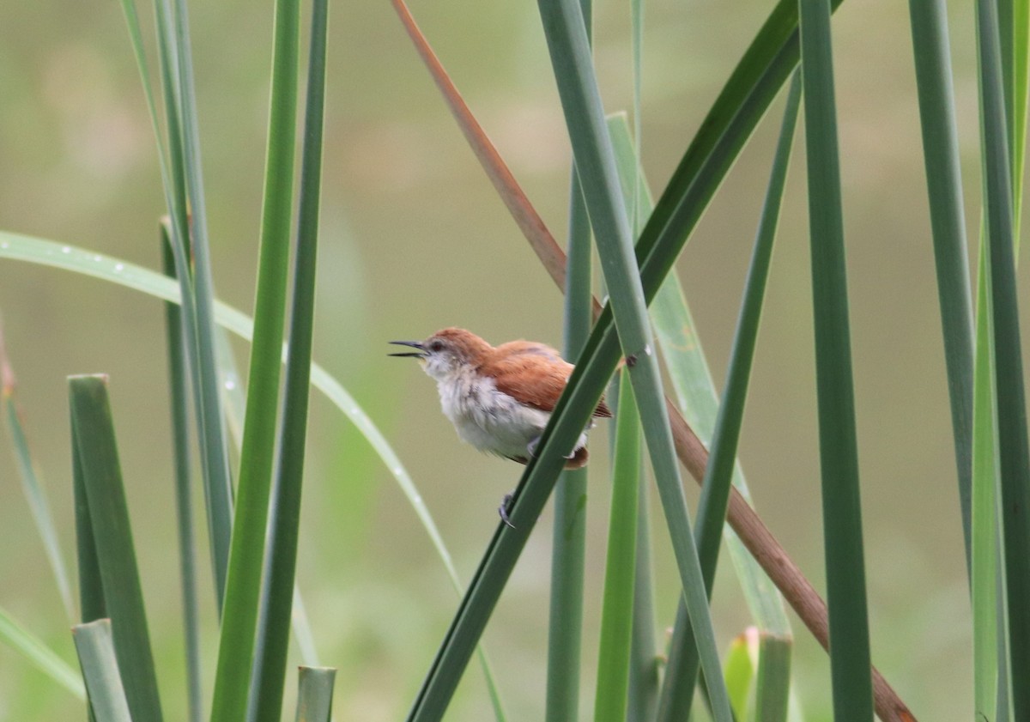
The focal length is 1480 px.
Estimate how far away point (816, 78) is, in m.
0.437
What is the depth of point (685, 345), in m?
0.608
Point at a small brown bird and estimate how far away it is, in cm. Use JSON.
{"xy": [499, 391], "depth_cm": 70.7}
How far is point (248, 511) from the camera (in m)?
0.484
